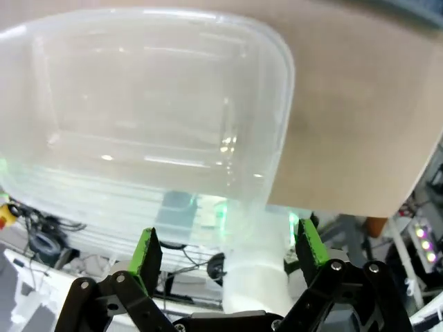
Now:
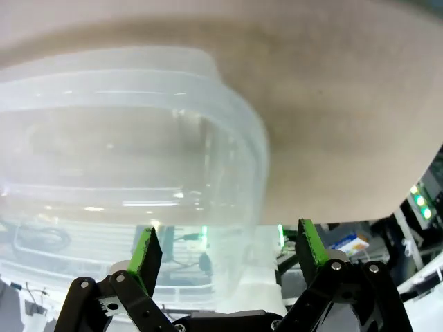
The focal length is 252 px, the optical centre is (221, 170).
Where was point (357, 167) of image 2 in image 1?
[362, 154]
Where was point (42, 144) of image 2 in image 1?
[110, 95]
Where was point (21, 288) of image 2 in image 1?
[23, 266]
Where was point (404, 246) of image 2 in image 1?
[407, 285]
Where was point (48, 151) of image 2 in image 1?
[113, 103]
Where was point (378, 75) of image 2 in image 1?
[377, 74]
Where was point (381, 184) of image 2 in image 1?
[383, 176]
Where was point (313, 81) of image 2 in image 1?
[328, 73]
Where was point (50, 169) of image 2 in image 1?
[109, 120]
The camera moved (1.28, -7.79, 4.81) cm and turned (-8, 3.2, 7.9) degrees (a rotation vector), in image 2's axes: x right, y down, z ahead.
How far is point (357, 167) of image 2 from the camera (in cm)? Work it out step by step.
Same point in image 1: (362, 154)
Lens distortion: too large to triangulate
Depth: about 23.0 cm
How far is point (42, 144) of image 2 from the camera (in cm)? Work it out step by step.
Same point in image 1: (110, 95)
Lens distortion: too large to triangulate
Depth: about 19.4 cm
